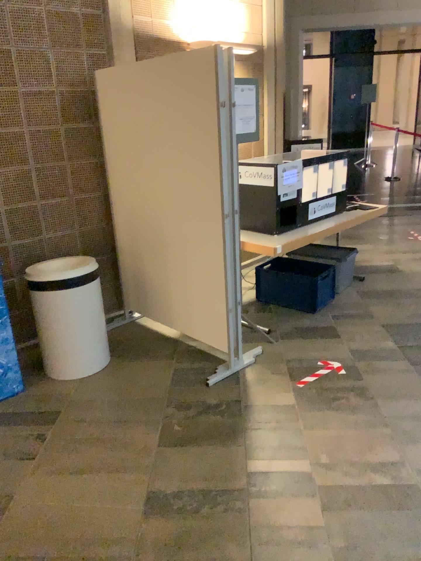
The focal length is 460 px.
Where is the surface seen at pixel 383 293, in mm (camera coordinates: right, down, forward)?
(1547, 172, 4125)

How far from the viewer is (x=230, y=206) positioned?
8.88 feet

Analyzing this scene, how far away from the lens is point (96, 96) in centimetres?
333

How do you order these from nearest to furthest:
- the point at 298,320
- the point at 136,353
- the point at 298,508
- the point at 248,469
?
the point at 298,508 → the point at 248,469 → the point at 136,353 → the point at 298,320

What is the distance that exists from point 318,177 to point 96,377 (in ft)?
7.41

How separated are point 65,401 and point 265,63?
3.86 metres

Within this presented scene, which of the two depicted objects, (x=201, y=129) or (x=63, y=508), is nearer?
(x=63, y=508)

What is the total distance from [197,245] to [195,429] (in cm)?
112

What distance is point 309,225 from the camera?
3607mm

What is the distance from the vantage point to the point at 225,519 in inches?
76.1

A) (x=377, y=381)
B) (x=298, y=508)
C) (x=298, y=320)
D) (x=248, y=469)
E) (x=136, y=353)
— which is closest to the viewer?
(x=298, y=508)

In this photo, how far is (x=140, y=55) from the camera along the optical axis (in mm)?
3762

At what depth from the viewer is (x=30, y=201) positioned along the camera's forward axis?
329 cm

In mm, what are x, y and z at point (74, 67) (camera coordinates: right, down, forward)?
(-961, -1469, 3305)

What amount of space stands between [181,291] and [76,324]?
0.73m

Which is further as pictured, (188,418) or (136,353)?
(136,353)

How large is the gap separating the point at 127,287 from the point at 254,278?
109 cm

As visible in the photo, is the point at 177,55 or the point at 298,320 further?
the point at 298,320

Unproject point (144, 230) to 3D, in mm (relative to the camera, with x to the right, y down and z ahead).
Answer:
(-465, -317, 3330)

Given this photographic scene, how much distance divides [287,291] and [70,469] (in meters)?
2.29

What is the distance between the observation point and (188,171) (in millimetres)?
2828

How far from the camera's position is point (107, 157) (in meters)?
3.45

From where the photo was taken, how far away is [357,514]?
1.91m
